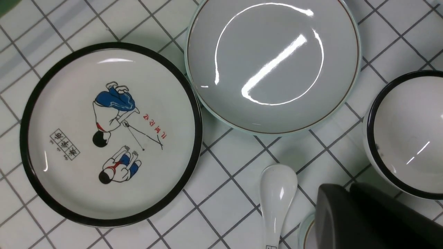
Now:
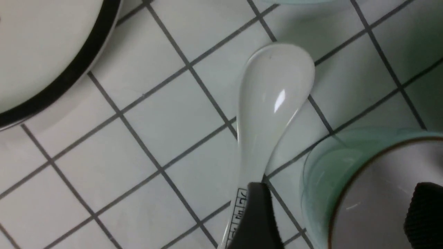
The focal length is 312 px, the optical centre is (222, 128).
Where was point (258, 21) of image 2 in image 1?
[265, 151]
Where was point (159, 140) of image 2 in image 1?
[218, 220]
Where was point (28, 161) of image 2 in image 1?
[149, 238]
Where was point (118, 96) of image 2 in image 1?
[195, 197]
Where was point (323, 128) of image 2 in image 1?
[312, 205]
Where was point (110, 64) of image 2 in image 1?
[191, 180]
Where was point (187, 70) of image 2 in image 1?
[231, 180]
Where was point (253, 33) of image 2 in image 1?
[264, 157]
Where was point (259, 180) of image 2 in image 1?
[278, 241]
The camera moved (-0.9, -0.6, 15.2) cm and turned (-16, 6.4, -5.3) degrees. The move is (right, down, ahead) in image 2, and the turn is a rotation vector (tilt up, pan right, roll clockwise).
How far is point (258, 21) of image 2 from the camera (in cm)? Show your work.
Same point in image 1: (265, 151)
Lens distortion: small
With the camera's turn undone = (265, 151) rotated by (16, -6.4, 5.3) degrees = (232, 65)
Disparity in y = 65 - 21 = 44 px
Pixels from centre = 65 - 128 = -63 px
Depth = (focal length * move down - pixels from centre * move ahead) / disparity = (312 * (-0.6) - (-63) * 15.2) / 44 = (-187.2 - (-957.6)) / 44 = 770.4 / 44 = 17.5 cm
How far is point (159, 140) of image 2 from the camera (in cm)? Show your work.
Same point in image 1: (218, 220)
Lens distortion: small
With the camera's turn undone = (218, 220) rotated by (16, -6.4, 5.3) degrees = (179, 128)
Disparity in x = 179 - 159 = 20 px
Pixels from centre = 179 - 222 = -43 px
Depth = (focal length * move right - pixels from centre * move ahead) / disparity = (312 * (-0.9) - (-43) * 15.2) / 20 = (-280.8 - (-653.6)) / 20 = 372.8 / 20 = 18.6 cm
